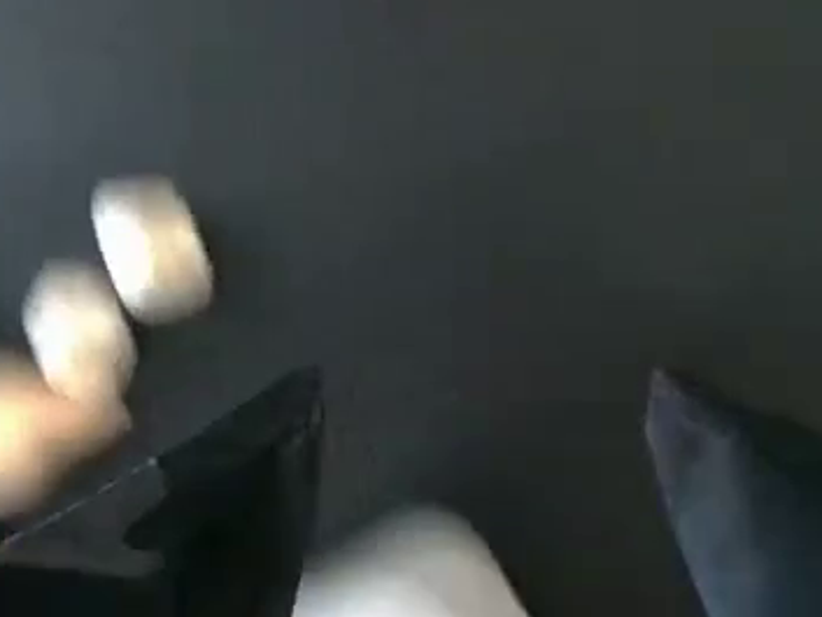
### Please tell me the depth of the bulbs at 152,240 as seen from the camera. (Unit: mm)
Somewhere near 267 mm.

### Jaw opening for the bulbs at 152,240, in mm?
37 mm, roughly.

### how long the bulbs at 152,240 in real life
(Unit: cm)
Probably 5.8 cm.

